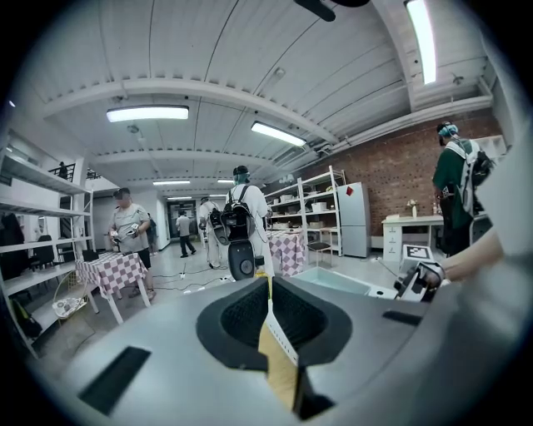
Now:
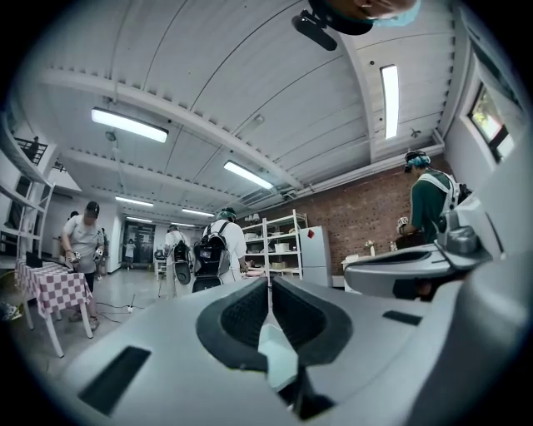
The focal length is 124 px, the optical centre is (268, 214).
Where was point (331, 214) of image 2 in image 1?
[371, 169]
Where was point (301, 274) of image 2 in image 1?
[339, 233]
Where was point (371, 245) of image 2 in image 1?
[414, 205]
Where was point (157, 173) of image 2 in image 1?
[187, 151]
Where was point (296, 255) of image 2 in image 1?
[334, 214]
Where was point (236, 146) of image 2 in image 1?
[259, 105]
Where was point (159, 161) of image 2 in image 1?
[186, 139]
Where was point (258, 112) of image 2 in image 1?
[277, 65]
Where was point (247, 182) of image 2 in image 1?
[278, 142]
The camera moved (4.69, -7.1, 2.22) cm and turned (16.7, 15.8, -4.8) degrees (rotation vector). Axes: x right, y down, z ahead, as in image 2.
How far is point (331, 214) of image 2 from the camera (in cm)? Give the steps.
In image 1: (371, 169)
Lens distortion: too large to triangulate
Depth by eye ≈ 305.2 cm
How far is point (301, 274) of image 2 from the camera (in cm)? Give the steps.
In image 1: (339, 233)
Lens distortion: too large to triangulate
Depth by eye ≈ 259.7 cm
